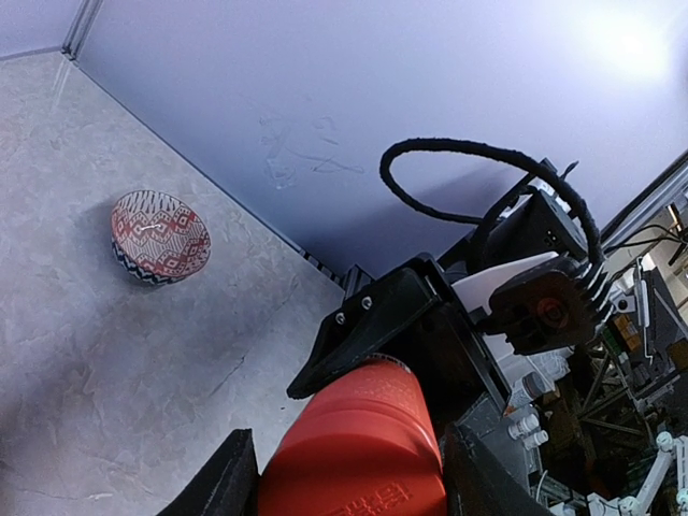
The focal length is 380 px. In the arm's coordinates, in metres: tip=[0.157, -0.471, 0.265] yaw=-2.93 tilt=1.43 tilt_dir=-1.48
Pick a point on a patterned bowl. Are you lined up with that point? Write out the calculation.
Patterned bowl: at (161, 239)
Where the gripper would land if it went straight down: (350, 446)
Gap right in the picture: about -0.083 m
Gap up in the picture: about 0.298 m
Picture right, in the arm's axes = (cos(yaw), sin(yaw)) = (cos(-2.93), sin(-2.93)) = (-0.978, -0.210)
Picture up, in the arm's axes = (-sin(yaw), cos(yaw)) = (0.210, -0.978)
Move = gap right * picture right + gap up * picture up = -0.083 * (-0.978, -0.210) + 0.298 * (0.210, -0.978) = (0.144, -0.274) m
Target = tip + move = (0.157, -0.471) + (0.144, -0.274) = (0.301, -0.745) m
Distance to move = sqrt(0.144^2 + (-0.274)^2) = 0.310 m
Lined up (within 0.02 m)? 0.310 >= 0.02, so no
